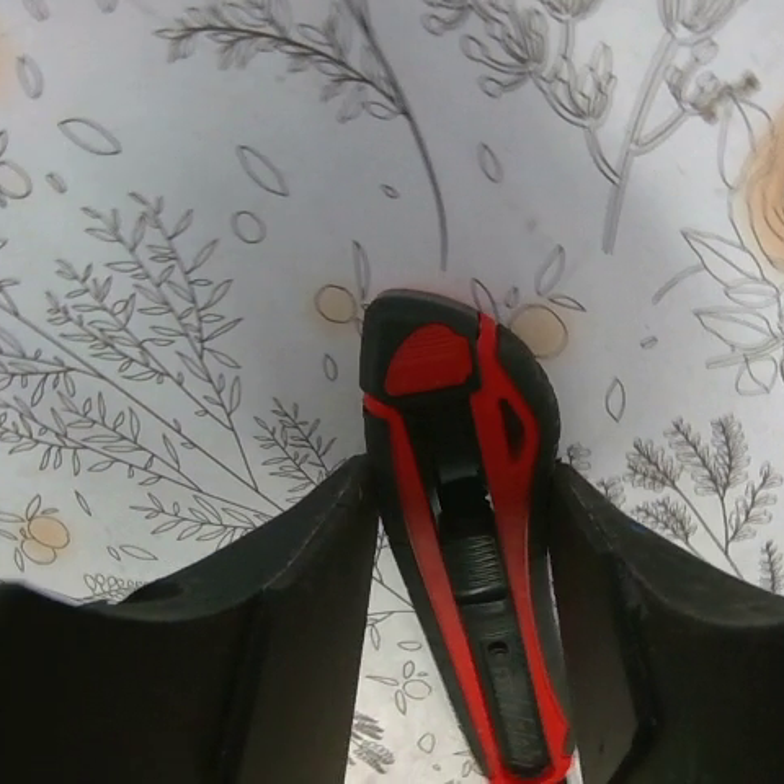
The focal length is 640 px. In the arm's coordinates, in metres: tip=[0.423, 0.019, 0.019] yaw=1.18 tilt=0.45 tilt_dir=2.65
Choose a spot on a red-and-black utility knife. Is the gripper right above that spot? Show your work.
Red-and-black utility knife: at (461, 409)
Spot straight below the gripper: (463, 475)
Offset right in the picture: about -0.001 m
Offset up in the picture: about 0.024 m
Picture right, in the arm's axes = (cos(yaw), sin(yaw)) = (cos(1.18), sin(1.18)) = (0.381, 0.925)
Picture up, in the arm's axes = (-sin(yaw), cos(yaw)) = (-0.925, 0.381)
Move = offset right * picture right + offset up * picture up = -0.001 * (0.381, 0.925) + 0.024 * (-0.925, 0.381) = (-0.023, 0.008) m
New position = tip + move = (0.423, 0.019) + (-0.023, 0.008) = (0.400, 0.027) m
Length of the move = sqrt((-0.023)^2 + 0.008^2) = 0.024 m
Lined up (within 0.02 m)? 0.024 >= 0.02, so no
